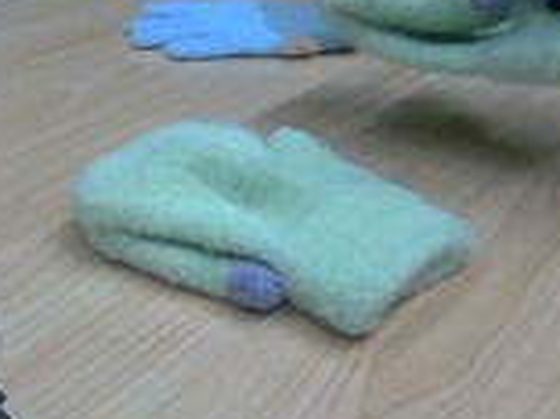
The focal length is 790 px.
Input: Which is the more faraway one, point (482,276) or point (370,388)?
Output: Point (482,276).
Input: Give me the range from the camera to point (485,377). (Unit: cm)
Output: 19.9 centimeters.
Input: Please report the distance between the lens and point (373,308). (Unit: cm)
Output: 20.6 centimeters.
